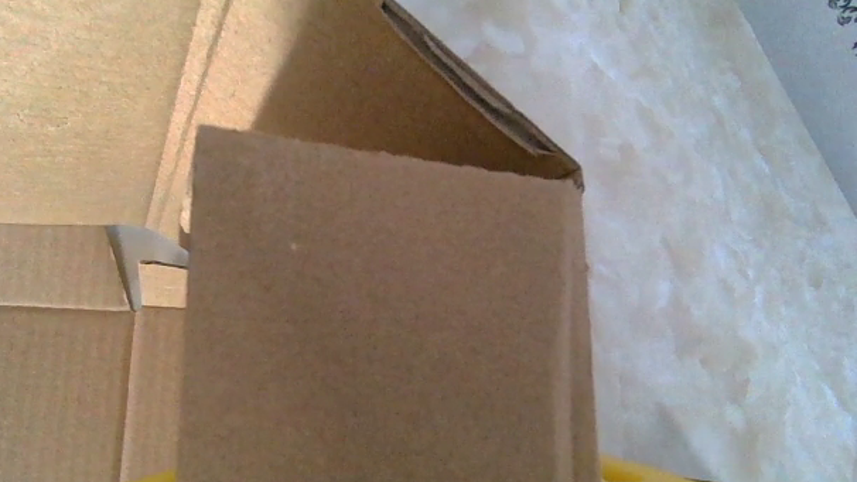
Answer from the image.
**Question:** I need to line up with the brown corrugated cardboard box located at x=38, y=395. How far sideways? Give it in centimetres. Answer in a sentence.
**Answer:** Lining my fingers up with the brown corrugated cardboard box located at x=38, y=395 takes a sideways move of 10.9 centimetres to the left.

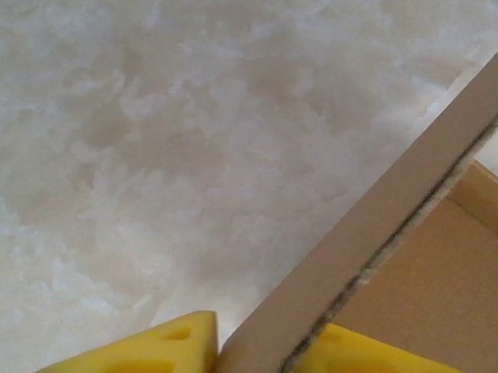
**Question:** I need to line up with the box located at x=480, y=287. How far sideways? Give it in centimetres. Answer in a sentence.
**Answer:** Lining my fingers up with the box located at x=480, y=287 takes a sideways move of 14.9 centimetres to the right.

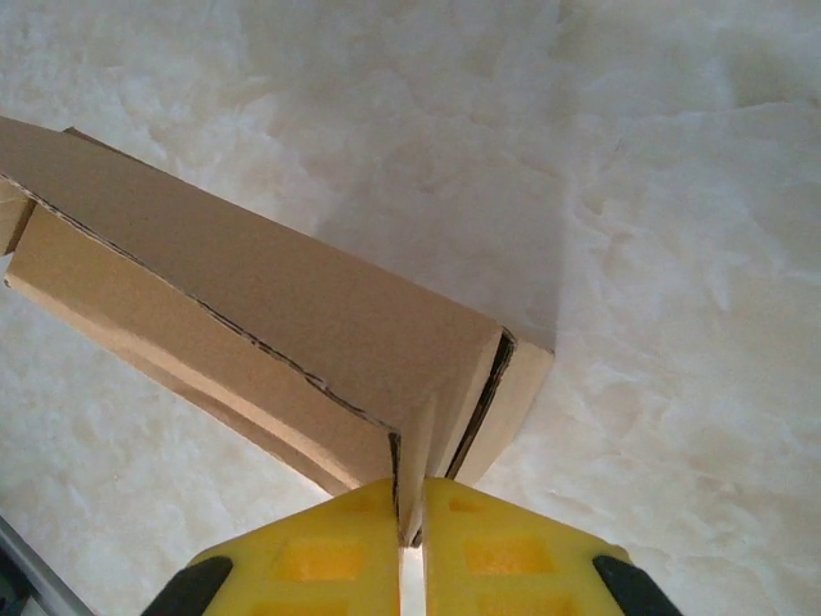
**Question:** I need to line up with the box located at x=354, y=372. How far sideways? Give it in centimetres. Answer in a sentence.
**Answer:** Lining my fingers up with the box located at x=354, y=372 takes a sideways move of 1.1 centimetres to the left.

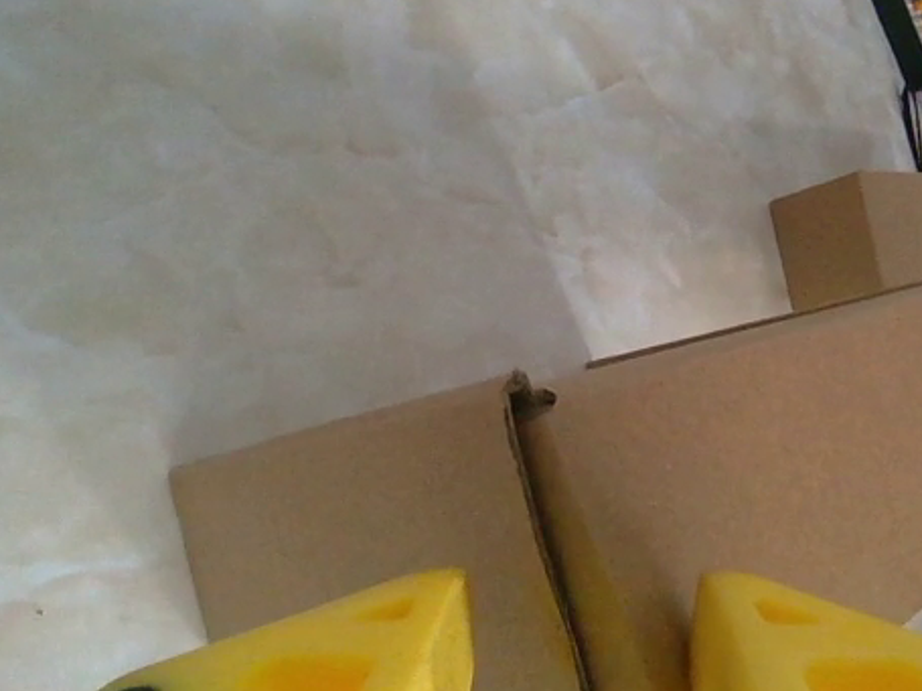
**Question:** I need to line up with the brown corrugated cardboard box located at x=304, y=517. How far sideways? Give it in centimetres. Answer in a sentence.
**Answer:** Lining my fingers up with the brown corrugated cardboard box located at x=304, y=517 takes a sideways move of 5.4 centimetres to the left.

